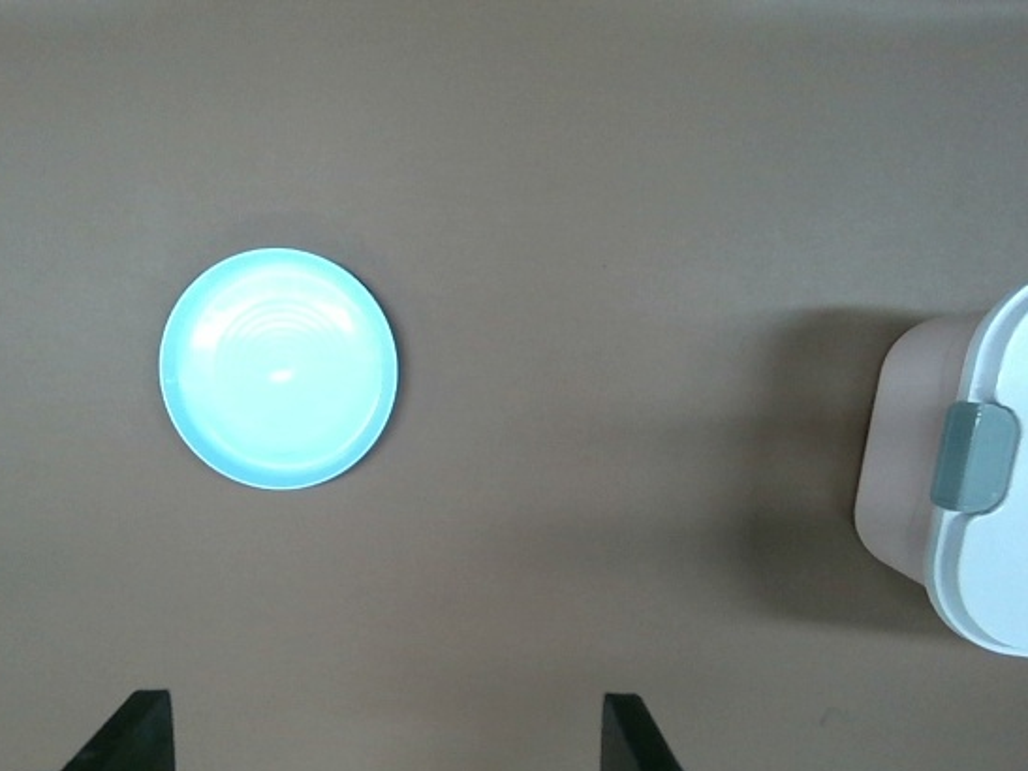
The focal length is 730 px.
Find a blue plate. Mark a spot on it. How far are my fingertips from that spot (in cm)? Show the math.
Where the fingertips would meet: pixel (386, 734), depth ≈ 16.4 cm
Blue plate: pixel (279, 369), depth ≈ 57.8 cm
Ahead = object depth - fingertip depth = 57.8 - 16.4 = 41.4 cm
Right of the fingertips ≈ -11.1 cm
Down from the fingertips ≈ -13.4 cm
Straight-line distance = √(ahead² + right² + down²) = √(41.4² + (-11.1)² + (-13.4)²) = 44.9 cm
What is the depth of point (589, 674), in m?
0.61
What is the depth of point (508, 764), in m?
0.62
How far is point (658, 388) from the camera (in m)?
0.58
